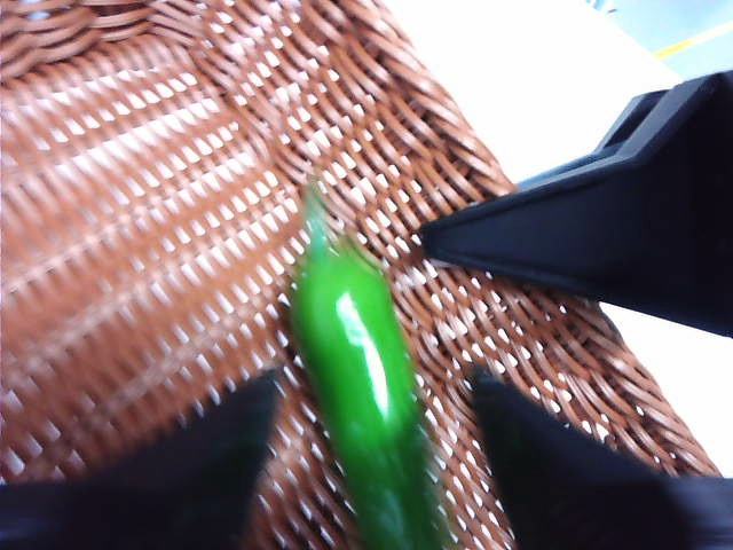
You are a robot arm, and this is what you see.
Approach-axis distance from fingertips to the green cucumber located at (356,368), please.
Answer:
The green cucumber located at (356,368) is 0.8 centimetres ahead.
